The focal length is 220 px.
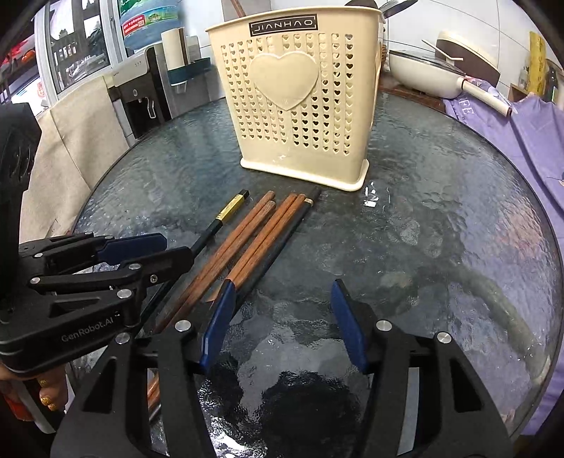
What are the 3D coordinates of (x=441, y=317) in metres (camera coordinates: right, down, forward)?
(0.106, 0.060, 0.106)

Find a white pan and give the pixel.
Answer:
[423,73]

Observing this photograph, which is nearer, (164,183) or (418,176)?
(418,176)

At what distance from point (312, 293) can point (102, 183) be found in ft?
1.25

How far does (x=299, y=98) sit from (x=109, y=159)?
108.0cm

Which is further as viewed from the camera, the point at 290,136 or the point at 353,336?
the point at 290,136

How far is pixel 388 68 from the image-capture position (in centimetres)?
61.4

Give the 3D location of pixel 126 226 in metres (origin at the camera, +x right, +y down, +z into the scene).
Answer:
(-0.169, -0.001, 0.192)

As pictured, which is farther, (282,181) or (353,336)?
(282,181)

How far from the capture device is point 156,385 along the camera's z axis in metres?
0.09

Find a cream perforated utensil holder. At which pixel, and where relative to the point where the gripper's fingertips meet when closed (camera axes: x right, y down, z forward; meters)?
(292, 98), offset (0.007, -0.137, 0.019)

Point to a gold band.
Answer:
(231,211)

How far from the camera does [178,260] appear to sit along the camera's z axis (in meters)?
0.13

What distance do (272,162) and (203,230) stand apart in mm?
97

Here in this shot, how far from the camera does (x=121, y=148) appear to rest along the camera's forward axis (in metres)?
0.81

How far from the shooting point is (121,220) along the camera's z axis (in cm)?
20.1

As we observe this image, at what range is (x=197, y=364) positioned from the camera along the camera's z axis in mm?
61

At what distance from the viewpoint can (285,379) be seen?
0.10m

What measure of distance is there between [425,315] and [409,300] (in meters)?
0.02

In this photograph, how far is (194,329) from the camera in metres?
0.07
